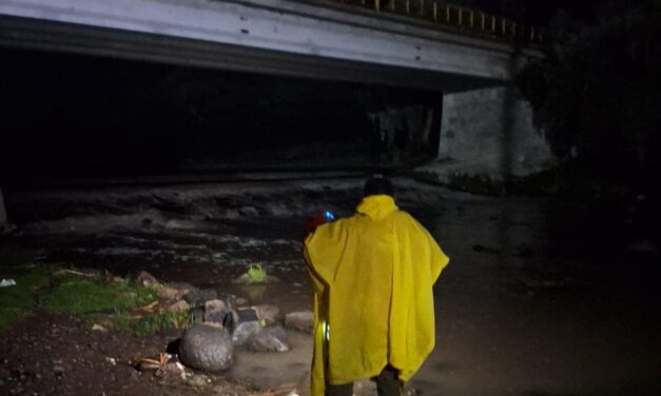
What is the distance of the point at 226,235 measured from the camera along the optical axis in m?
13.3

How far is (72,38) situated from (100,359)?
11.1 metres

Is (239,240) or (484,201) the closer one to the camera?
(239,240)

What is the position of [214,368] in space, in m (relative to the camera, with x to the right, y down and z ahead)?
(-1.01, 1.49, 5.33)

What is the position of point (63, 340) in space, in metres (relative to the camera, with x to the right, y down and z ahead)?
(-2.39, 1.28, 5.47)

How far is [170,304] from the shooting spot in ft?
23.5

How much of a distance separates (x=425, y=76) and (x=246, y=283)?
16172mm

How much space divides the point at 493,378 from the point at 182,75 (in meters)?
35.1

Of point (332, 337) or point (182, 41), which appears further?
point (182, 41)

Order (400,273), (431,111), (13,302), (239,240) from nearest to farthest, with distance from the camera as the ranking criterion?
(400,273), (13,302), (239,240), (431,111)

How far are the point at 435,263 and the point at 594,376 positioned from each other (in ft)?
10.7

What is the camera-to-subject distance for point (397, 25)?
19.8 meters

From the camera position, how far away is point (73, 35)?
45.3 ft

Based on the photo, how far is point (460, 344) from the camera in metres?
6.56

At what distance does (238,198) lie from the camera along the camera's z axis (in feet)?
57.7

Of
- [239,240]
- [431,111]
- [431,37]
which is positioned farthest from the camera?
[431,111]

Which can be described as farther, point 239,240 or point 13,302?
point 239,240

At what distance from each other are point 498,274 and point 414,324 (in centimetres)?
704

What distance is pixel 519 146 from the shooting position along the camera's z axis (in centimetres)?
2539

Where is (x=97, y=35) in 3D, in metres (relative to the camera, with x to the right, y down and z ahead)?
(-5.28, -3.69, 13.80)

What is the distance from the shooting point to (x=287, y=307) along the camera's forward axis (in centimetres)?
778

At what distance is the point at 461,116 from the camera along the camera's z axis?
27094mm

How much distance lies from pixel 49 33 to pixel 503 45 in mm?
17037
